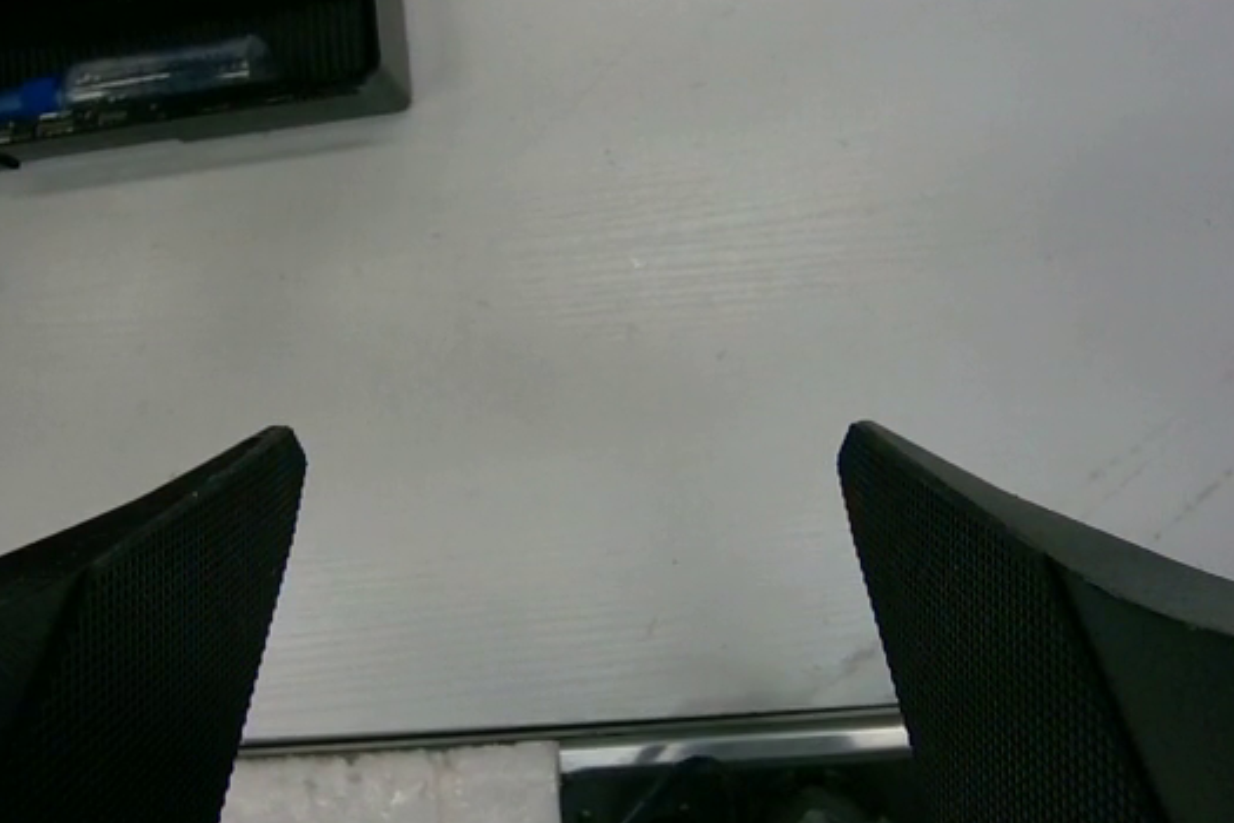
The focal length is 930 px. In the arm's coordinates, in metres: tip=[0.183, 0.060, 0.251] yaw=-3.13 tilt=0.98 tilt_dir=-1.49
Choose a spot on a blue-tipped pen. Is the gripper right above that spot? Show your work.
Blue-tipped pen: at (125, 83)
Spot straight below the gripper: (635, 417)
Error right in the picture ~ -0.212 m
Error up in the picture ~ 0.139 m
Picture right, in the arm's axes = (cos(yaw), sin(yaw)) = (cos(-3.13), sin(-3.13)) = (-1.000, -0.012)
Picture up, in the arm's axes = (-sin(yaw), cos(yaw)) = (0.012, -1.000)
Move = error right * picture right + error up * picture up = -0.212 * (-1.000, -0.012) + 0.139 * (0.012, -1.000) = (0.214, -0.136) m
New position = tip + move = (0.183, 0.060) + (0.214, -0.136) = (0.397, -0.076) m
Length of the move = sqrt(0.214**2 + (-0.136)**2) = 0.254 m
Lined up (within 0.02 m)? 0.254 >= 0.02, so no
